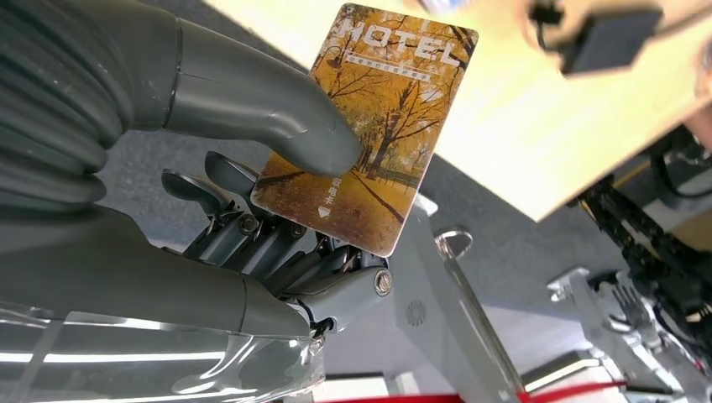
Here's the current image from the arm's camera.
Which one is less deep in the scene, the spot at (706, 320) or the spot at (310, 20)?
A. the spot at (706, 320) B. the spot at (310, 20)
B

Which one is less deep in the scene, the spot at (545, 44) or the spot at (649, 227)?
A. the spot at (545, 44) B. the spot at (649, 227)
A

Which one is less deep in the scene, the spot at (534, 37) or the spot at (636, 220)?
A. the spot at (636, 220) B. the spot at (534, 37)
B

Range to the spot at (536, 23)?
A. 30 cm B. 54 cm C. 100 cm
A

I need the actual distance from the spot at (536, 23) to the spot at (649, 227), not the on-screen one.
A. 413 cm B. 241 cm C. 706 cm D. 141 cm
B

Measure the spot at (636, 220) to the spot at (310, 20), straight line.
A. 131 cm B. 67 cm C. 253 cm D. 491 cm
C

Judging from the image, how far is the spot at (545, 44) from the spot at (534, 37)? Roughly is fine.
1 cm

